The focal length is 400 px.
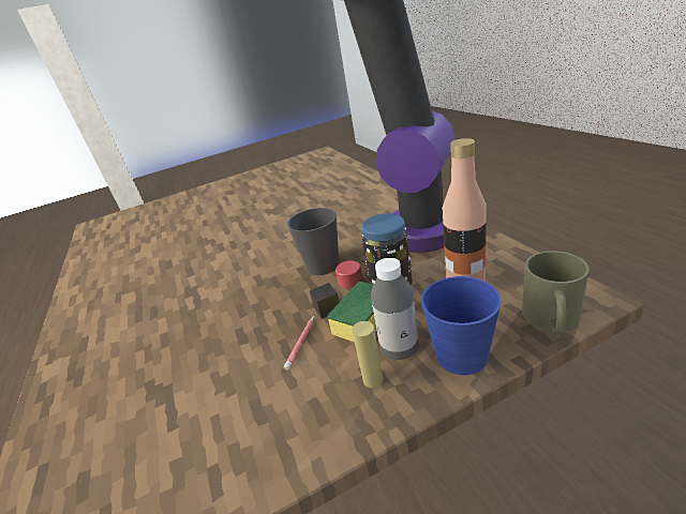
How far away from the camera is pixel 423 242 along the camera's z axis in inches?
28.80

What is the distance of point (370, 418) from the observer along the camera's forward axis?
471mm

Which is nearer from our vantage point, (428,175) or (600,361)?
(428,175)

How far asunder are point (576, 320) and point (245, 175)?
106.7cm

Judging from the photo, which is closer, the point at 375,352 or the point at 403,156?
the point at 375,352

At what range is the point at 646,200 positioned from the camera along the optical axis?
7.294ft

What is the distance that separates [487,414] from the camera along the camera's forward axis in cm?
130.9

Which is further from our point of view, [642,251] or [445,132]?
[642,251]

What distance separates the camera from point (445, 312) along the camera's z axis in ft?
1.735

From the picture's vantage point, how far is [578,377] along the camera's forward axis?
1.366 m

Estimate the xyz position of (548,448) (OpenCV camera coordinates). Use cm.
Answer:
(60.1, 56.1, 118.5)

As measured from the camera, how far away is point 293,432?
474mm

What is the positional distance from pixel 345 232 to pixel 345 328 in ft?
1.081

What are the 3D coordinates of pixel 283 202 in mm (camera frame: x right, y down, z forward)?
(-157, -143, 1066)

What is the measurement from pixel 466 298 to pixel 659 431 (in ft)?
3.599

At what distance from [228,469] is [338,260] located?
1.306 ft

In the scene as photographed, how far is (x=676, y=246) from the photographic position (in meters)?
1.849

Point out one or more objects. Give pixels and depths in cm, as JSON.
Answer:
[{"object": "jar", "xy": [386, 243], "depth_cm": 60.0}, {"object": "cylinder", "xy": [368, 353], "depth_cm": 47.5}, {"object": "bottle", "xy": [393, 311], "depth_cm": 49.4}, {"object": "block", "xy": [324, 299], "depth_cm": 62.3}]
